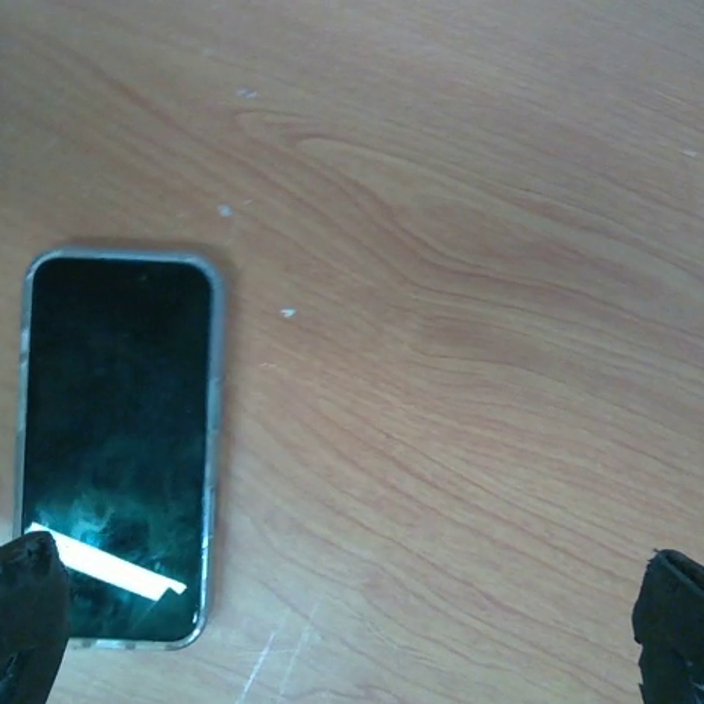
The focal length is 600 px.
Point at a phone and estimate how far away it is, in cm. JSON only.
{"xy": [123, 326], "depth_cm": 22.5}
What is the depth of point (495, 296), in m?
0.240
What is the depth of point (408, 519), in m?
0.239
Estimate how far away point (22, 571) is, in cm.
8.2
